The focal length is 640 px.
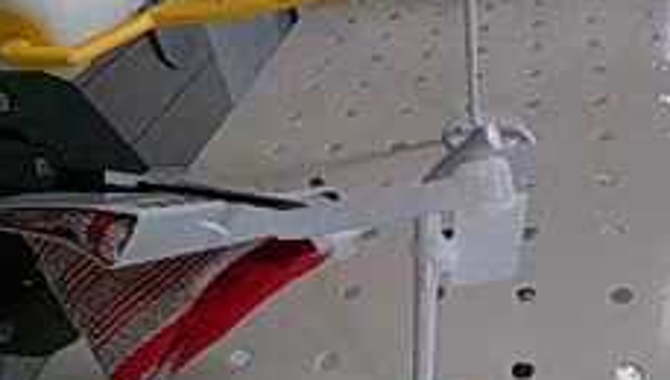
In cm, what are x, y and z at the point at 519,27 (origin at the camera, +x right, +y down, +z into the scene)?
(10.3, -9.0, 34.5)

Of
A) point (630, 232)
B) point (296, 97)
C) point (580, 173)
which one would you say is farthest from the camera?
point (296, 97)

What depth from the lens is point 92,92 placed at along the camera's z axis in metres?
0.643

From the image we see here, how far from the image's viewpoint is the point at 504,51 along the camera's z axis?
32.6 cm

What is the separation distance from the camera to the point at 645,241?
7.80 inches

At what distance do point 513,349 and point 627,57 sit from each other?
0.185 meters

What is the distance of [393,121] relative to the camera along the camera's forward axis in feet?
0.963

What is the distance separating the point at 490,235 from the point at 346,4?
0.348 metres

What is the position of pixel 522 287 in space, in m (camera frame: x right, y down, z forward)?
(0.060, 0.031, 0.195)

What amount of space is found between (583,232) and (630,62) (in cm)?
12.4

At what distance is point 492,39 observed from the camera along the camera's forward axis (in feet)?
1.113

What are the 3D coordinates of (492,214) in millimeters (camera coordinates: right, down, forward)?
(27, 4, 104)

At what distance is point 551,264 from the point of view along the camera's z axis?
0.200m

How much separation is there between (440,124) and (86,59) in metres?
0.144

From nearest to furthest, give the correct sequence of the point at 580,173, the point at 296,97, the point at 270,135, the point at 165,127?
1. the point at 580,173
2. the point at 270,135
3. the point at 296,97
4. the point at 165,127

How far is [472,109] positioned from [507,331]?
11.2 centimetres

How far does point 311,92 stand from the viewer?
33.7 cm

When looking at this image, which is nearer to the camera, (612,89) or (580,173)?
(580,173)

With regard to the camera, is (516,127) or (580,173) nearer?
(580,173)

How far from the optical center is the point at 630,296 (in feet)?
0.597

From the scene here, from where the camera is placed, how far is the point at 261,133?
313 mm

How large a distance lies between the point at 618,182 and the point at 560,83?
0.081 metres

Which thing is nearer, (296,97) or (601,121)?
(601,121)
